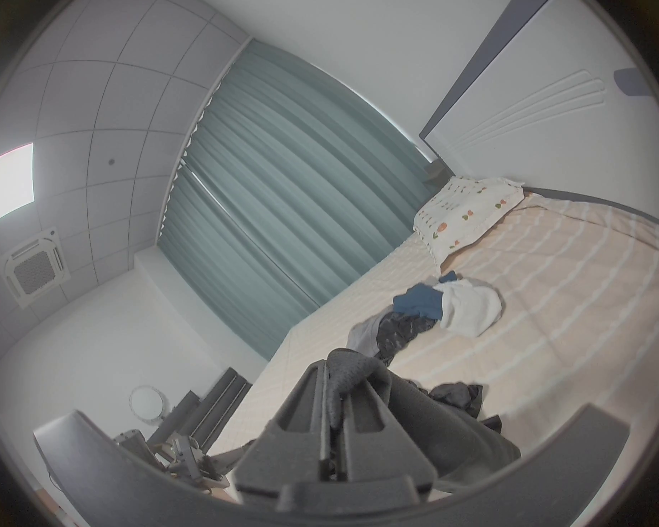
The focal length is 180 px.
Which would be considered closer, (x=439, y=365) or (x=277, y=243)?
(x=439, y=365)

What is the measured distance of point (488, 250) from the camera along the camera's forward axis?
0.476m

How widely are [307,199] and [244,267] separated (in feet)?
3.764

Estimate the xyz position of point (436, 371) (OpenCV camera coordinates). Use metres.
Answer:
(0.244, 0.245, 0.348)

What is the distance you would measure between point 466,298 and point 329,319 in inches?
37.67

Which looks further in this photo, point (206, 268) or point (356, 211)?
point (206, 268)

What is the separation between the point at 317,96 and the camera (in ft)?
4.125

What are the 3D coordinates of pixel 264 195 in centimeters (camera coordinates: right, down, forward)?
(-64.2, -67.1, 170.0)

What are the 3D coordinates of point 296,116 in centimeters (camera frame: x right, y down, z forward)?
(-28.7, -129.8, 136.0)

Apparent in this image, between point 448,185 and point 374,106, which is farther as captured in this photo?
point 374,106

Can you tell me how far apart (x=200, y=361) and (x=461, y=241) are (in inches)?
131.24

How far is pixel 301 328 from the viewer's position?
1.572m

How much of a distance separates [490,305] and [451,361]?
15.0 cm

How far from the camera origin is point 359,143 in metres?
1.347

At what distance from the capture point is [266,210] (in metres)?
1.750

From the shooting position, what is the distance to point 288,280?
1994mm

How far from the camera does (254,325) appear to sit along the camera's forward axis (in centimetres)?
246.7

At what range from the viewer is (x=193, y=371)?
207.6 cm

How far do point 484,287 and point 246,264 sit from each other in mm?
2179

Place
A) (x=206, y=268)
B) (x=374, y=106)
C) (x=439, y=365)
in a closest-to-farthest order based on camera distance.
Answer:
(x=439, y=365) → (x=374, y=106) → (x=206, y=268)

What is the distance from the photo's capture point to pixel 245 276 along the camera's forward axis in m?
2.151

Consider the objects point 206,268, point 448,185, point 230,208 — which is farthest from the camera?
point 206,268

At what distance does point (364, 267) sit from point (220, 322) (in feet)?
8.065
